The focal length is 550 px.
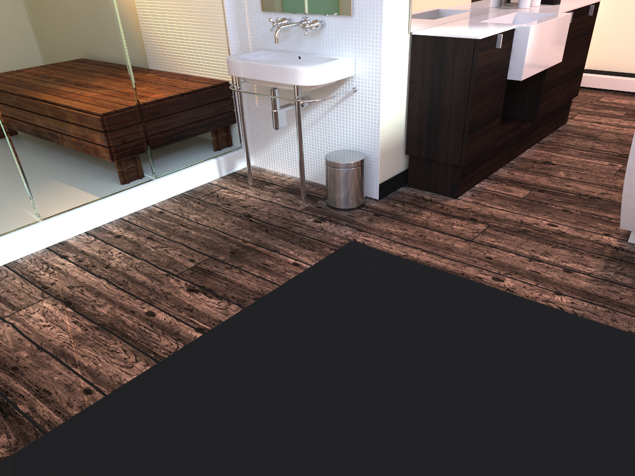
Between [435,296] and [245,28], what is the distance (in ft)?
9.00

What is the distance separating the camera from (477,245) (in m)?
2.60

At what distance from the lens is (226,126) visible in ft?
11.3

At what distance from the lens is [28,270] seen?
8.37 feet

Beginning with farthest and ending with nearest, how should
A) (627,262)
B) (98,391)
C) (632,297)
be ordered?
(627,262)
(632,297)
(98,391)

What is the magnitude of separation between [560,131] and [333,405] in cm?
400

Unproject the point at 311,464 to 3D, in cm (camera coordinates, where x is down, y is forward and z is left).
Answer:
(23, 60, 1)

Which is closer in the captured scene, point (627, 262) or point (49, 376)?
point (49, 376)

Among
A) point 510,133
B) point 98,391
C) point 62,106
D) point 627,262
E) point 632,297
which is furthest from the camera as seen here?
point 510,133

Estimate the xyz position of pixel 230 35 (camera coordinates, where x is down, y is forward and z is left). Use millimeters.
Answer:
(-1320, 3231, 509)

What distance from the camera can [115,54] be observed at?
273 centimetres

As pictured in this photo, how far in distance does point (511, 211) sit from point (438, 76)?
799mm

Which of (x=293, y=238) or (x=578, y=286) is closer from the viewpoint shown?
(x=578, y=286)

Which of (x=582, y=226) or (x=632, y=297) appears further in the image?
(x=582, y=226)

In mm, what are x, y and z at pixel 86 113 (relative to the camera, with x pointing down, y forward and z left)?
(-723, 2703, 1136)

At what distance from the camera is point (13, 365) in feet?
6.47

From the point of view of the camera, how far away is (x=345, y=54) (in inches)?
111

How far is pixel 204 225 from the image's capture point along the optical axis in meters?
2.89

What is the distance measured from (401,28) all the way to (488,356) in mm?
2380

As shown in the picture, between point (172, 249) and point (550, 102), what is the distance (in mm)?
2689

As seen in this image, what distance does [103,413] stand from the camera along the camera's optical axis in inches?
26.7

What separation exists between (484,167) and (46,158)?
236cm

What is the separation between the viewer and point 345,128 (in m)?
3.02
